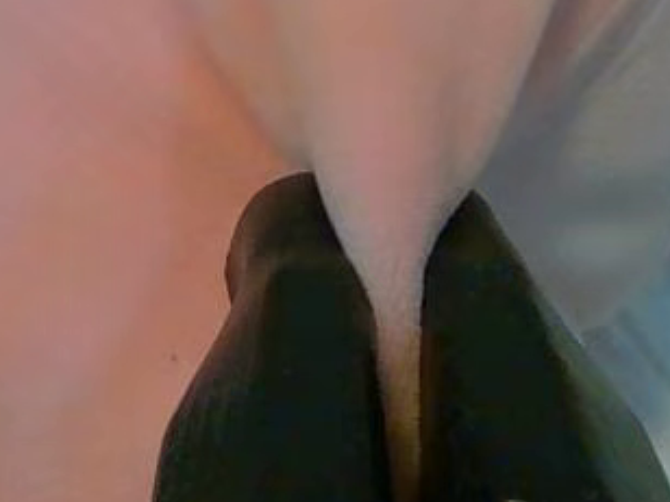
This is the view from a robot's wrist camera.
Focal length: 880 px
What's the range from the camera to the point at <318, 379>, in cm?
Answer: 6.5 centimetres
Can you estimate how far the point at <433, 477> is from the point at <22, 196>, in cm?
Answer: 7.9 centimetres
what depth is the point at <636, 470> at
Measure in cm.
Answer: 6.6 centimetres
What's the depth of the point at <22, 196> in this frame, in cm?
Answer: 12.2 centimetres
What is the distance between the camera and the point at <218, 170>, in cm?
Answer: 10.8 centimetres
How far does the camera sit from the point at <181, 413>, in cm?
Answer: 6.8 centimetres
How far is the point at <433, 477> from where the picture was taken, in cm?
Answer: 6.6 centimetres
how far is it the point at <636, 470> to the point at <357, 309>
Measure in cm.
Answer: 2.3 centimetres
